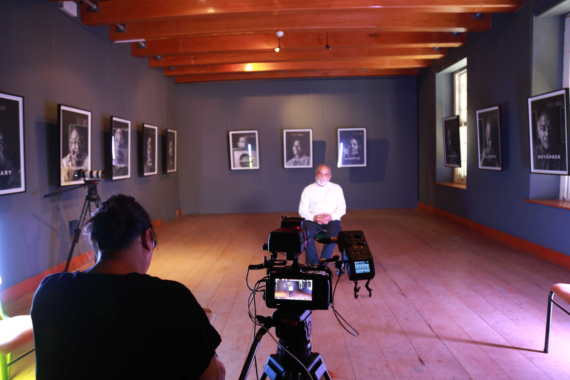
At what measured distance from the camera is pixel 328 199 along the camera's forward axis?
4.70 m

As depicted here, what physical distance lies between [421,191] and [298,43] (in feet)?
16.4

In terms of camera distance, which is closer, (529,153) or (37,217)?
(37,217)

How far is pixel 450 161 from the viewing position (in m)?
7.51

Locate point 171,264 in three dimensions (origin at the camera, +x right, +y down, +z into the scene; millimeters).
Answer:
(-1515, 994, 4982)

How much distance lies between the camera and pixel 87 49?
530cm

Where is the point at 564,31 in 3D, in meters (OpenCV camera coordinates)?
(3.61, -2.04, 4.82)

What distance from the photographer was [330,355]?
260 cm

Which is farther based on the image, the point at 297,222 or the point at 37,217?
the point at 37,217

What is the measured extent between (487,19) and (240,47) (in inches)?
156

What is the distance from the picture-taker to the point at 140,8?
4.84 meters

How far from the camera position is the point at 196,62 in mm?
7272

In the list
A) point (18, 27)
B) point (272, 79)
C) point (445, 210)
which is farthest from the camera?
point (272, 79)

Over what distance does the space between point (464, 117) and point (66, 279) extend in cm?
814

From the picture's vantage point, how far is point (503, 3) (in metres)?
4.92

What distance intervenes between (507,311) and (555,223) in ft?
6.78

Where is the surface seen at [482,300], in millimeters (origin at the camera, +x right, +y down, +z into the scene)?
(1860, 1037, 3507)

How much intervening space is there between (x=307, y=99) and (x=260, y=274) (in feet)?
19.8

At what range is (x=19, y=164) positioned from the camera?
3.80 metres

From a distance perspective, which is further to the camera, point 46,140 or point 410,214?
point 410,214

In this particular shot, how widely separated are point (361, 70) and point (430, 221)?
12.7 ft

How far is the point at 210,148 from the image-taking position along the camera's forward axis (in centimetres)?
946

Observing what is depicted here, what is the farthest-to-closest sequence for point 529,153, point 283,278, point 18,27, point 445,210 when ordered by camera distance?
point 445,210, point 529,153, point 18,27, point 283,278
